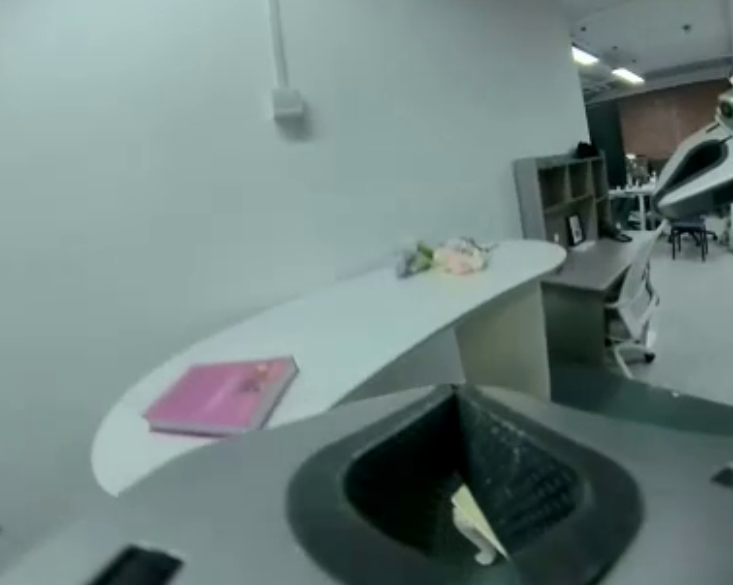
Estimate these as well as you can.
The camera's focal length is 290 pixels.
distance from camera to the table at [344, 312]: 72.9 centimeters.
the spot at [637, 43] distance from the table at [344, 312]: 480.0 centimeters.
the spot at [675, 163] or the spot at [530, 20] in front: The spot at [675, 163].
the spot at [357, 113] depth value: 87.4 centimeters.
